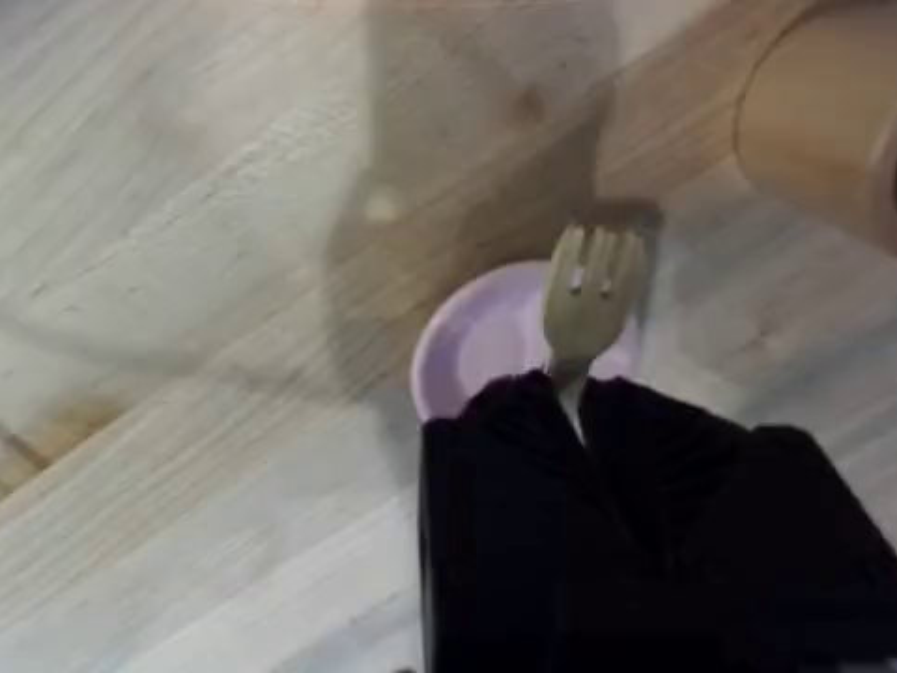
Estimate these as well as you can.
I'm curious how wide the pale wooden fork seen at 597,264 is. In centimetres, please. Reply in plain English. I'd say 2.3 cm.
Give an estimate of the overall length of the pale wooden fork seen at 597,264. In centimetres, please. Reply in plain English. Somewhere around 4.3 cm.
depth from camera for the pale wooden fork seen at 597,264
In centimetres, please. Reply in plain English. About 18.5 cm from the camera.
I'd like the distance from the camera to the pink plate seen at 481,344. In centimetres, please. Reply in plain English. Close to 23.3 cm.
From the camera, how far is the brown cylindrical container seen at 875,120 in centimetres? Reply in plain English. Its depth is about 16.1 cm.
